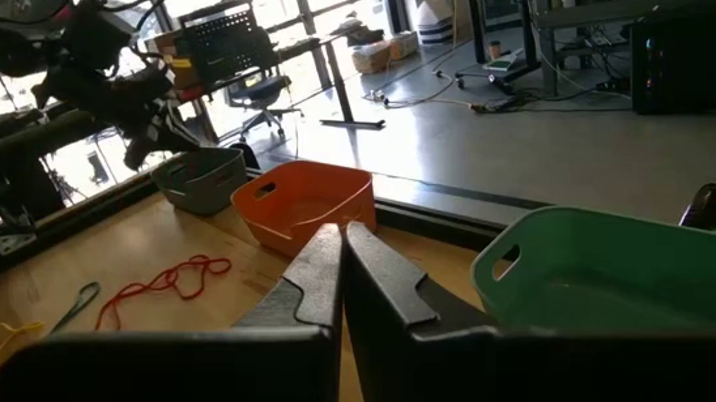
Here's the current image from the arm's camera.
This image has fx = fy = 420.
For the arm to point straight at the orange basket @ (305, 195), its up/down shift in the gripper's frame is 15.5 cm down.
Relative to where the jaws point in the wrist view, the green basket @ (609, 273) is 10.4 cm down.
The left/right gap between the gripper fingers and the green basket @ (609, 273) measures 18.7 cm right.
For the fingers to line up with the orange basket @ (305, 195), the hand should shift 1.3 cm left.
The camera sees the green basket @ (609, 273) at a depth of 27.3 cm.
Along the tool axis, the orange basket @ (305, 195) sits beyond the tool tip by 37.8 cm.
